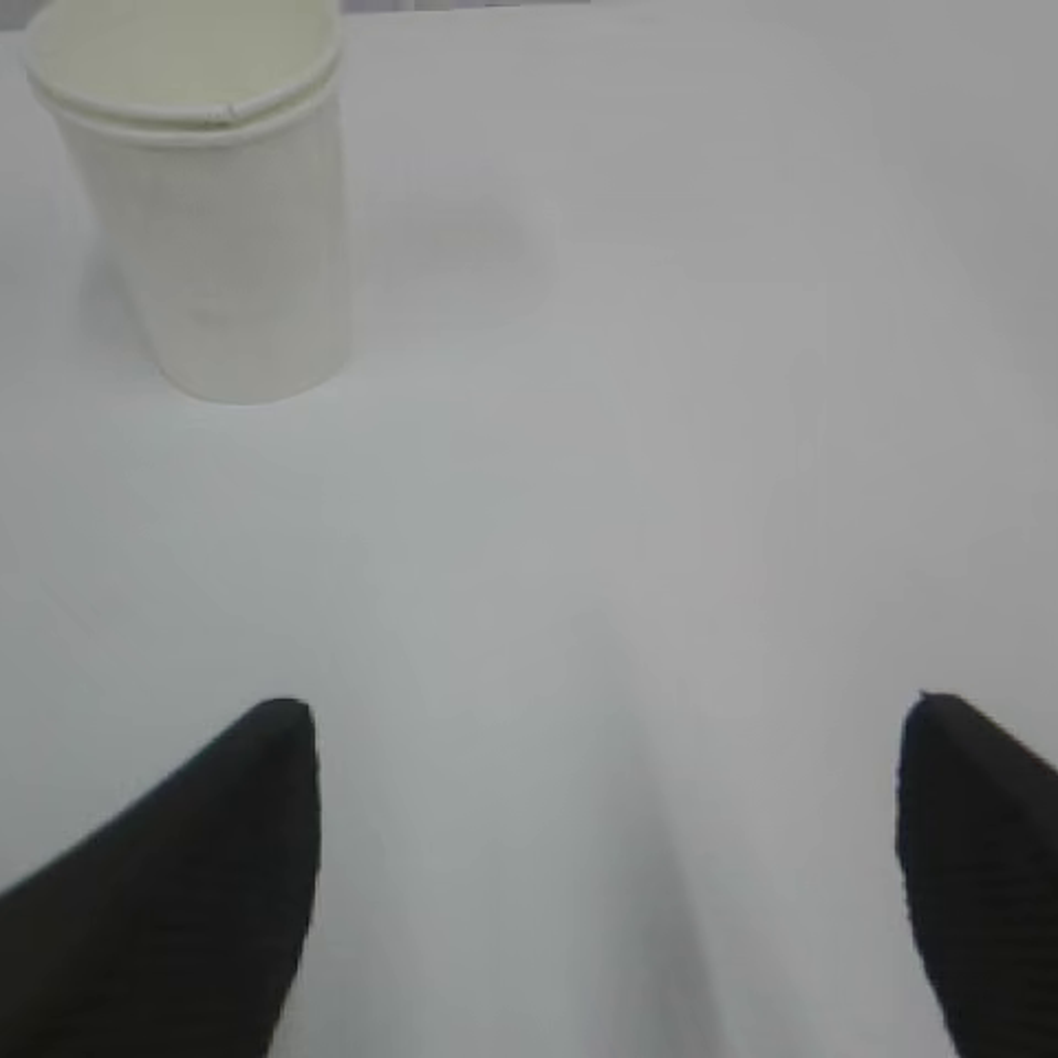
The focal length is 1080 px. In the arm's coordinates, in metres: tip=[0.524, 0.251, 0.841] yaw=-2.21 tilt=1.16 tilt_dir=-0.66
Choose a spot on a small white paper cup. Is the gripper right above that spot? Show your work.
Small white paper cup: at (203, 199)
Spot straight below the gripper: (573, 1053)
Offset right in the image ≈ -0.088 m
Offset up in the image ≈ 0.150 m
Image right, in the arm's axes = (cos(yaw), sin(yaw)) = (cos(-2.21), sin(-2.21)) = (-0.597, -0.803)
Image up, in the arm's axes = (-sin(yaw), cos(yaw)) = (0.803, -0.597)
Move = offset right × image right + offset up × image up = -0.088 × (-0.597, -0.803) + 0.150 × (0.803, -0.597) = (0.173, -0.019) m
Target = tip + move = (0.524, 0.251) + (0.173, -0.019) = (0.697, 0.232) m
Length of the move = √(0.173² + (-0.019)²) = 0.174 m
Lined up (within 0.02 m)? 0.174 ≥ 0.02, so no
